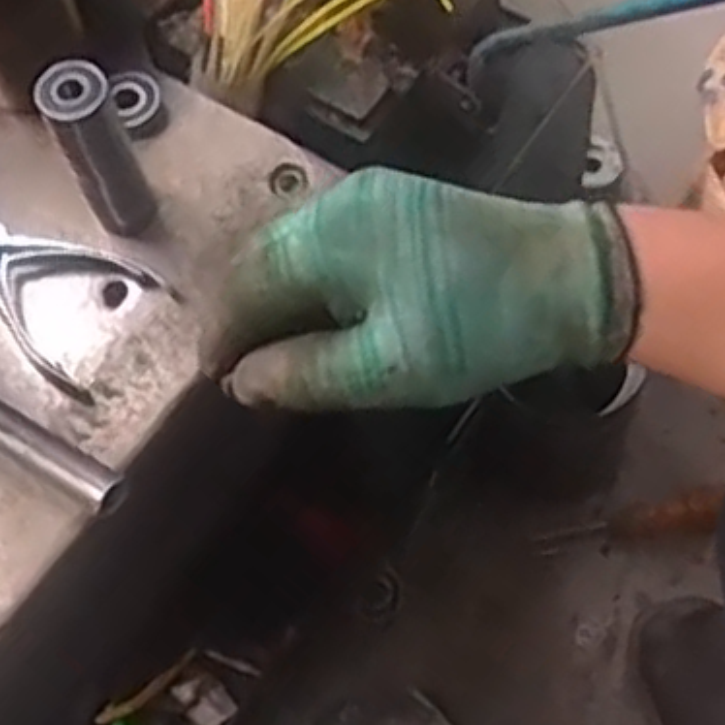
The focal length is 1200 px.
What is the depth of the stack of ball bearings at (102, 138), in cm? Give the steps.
Opposite edges: (53, 63), (146, 233)
True size ≈ 9.1 cm
Size in the image = sqrt((146 - 53)^2 + (233 - 63)^2) = 194 px
Distance from the camera = focal length * true size / size in the image = 1200 * 9.1 / 194 = 56.3 cm
